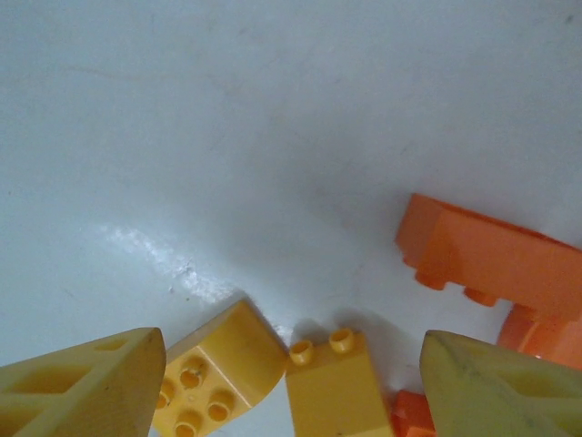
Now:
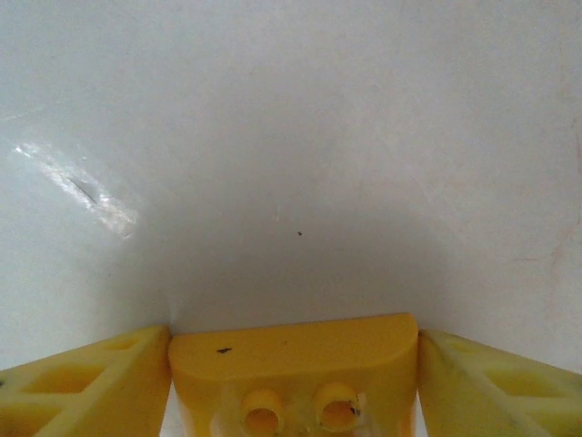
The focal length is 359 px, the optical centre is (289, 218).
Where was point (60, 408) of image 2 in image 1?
on the gripper
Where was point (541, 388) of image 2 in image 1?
on the gripper
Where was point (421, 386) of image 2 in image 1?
on the gripper
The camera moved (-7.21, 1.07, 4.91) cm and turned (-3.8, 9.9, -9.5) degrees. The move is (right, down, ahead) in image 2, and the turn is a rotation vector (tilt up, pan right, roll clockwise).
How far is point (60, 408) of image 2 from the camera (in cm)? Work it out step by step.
Match in image 1: it moves with the camera, so can't triangulate
Depth ≈ 5.8 cm
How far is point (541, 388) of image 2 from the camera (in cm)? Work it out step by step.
Match in image 1: it moves with the camera, so can't triangulate
Depth ≈ 6.8 cm
